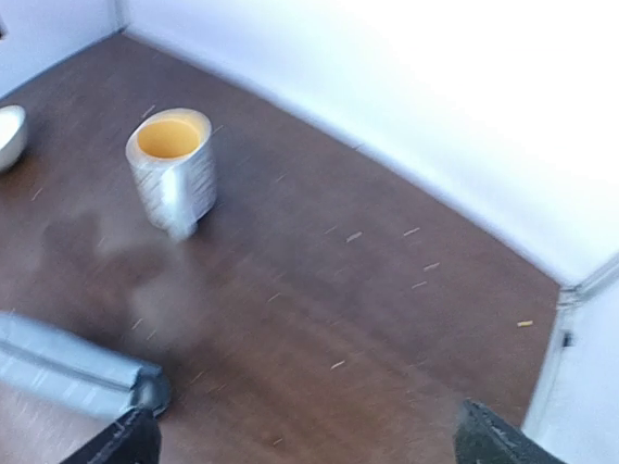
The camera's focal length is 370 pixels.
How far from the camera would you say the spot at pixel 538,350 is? 17.1 in
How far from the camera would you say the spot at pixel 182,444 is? 12.5 in
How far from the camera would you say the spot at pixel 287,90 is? 25.4 in
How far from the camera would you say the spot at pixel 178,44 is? 28.5 in
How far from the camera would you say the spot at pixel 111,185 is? 19.4 in
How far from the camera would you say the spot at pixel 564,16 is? 12.3 in
